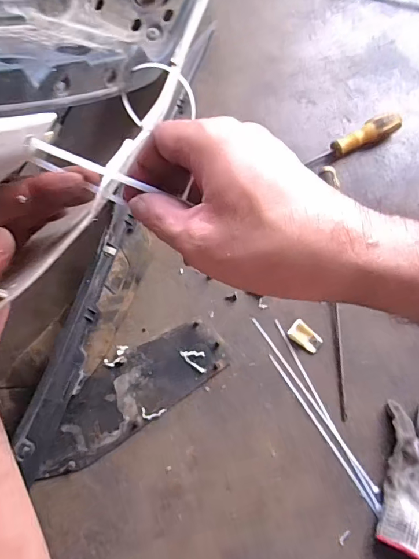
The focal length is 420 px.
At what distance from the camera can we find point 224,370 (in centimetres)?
55.8

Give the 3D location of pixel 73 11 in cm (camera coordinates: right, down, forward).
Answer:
(-11.5, -22.7, 33.9)

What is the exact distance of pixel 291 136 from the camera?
2.131 ft

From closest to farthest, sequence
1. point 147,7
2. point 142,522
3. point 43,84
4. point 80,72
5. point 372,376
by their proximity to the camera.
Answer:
1. point 43,84
2. point 80,72
3. point 147,7
4. point 142,522
5. point 372,376

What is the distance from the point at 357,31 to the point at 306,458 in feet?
2.260

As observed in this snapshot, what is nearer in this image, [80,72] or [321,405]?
[80,72]

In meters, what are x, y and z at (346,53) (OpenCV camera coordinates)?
(0.232, -0.386, 0.707)

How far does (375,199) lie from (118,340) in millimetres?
417

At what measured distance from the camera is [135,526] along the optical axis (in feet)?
1.696

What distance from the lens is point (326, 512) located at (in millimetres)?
531

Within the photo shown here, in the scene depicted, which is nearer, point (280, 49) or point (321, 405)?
point (321, 405)

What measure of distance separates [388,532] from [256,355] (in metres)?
0.243

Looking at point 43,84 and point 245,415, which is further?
point 245,415

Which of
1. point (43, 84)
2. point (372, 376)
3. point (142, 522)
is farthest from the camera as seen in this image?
point (372, 376)

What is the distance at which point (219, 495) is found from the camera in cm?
52.7

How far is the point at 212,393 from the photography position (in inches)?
21.66

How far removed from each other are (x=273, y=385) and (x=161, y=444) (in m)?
0.158

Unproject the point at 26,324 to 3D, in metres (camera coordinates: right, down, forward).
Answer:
(-0.242, 0.059, 0.556)

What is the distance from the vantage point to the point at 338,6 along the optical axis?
73.5 centimetres

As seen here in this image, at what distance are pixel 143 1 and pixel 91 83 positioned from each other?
0.170m

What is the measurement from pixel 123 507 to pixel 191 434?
11.4cm

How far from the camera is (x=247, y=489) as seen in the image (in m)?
0.530

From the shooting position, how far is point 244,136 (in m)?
0.188
